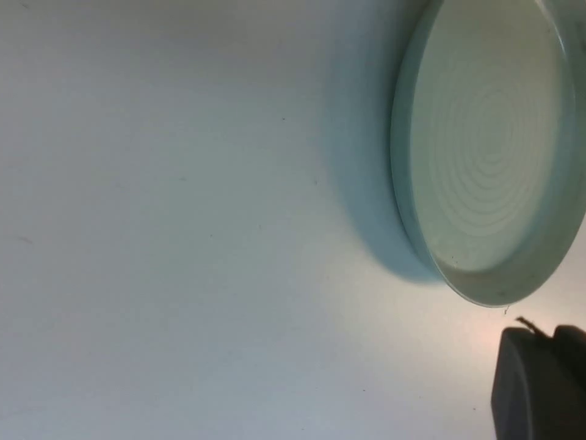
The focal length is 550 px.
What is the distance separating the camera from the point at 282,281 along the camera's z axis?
22.4 cm

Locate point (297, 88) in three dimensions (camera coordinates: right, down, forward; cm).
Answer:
(0.2, -5.1, 21.4)

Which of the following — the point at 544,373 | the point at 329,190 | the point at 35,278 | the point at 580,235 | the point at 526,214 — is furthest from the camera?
the point at 580,235

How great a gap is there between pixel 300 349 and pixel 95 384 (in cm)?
8.5

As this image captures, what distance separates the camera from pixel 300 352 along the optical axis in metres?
0.236

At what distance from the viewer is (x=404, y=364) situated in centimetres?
28.2

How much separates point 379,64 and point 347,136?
0.036m

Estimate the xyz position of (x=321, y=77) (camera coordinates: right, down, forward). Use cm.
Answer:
(1.1, -5.7, 22.1)

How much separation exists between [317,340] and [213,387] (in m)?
0.052

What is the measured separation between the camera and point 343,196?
238mm

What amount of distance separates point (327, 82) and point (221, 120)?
0.052 metres

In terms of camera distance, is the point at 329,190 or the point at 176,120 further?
the point at 329,190

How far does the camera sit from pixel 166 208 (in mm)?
188

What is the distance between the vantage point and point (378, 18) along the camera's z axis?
0.235 meters

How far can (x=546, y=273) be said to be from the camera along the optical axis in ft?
1.074

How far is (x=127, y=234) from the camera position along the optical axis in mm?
181

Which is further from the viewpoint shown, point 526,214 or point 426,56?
point 526,214

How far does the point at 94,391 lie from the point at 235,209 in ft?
0.250

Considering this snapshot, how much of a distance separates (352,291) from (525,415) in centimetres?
15.9

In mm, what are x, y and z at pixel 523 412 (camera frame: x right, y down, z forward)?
(40, 33, 93)

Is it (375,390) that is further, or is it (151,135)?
(375,390)

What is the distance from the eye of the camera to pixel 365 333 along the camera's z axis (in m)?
0.259

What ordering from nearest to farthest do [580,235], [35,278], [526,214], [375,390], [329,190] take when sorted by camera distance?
[35,278] → [329,190] → [375,390] → [526,214] → [580,235]
